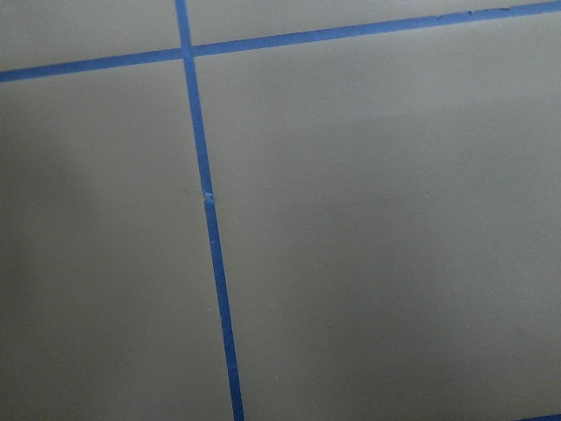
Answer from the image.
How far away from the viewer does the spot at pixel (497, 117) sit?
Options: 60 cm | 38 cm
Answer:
38 cm
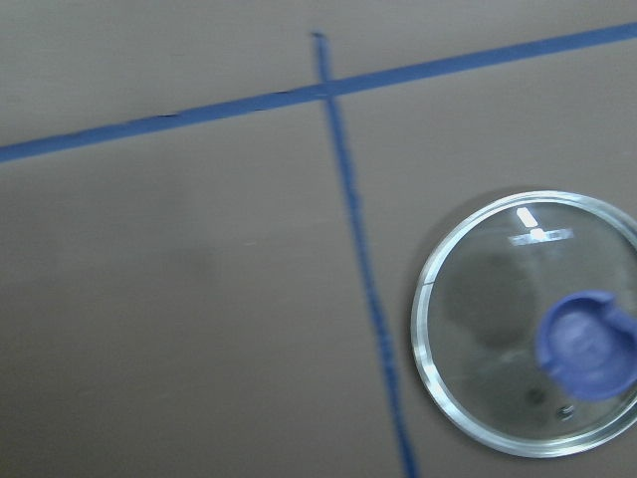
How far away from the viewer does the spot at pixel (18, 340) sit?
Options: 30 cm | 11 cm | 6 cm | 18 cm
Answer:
30 cm
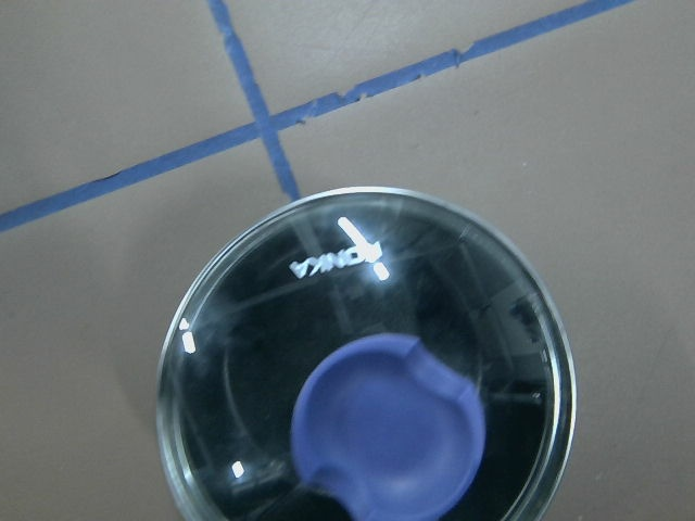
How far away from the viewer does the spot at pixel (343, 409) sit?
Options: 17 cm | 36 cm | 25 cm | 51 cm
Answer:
17 cm
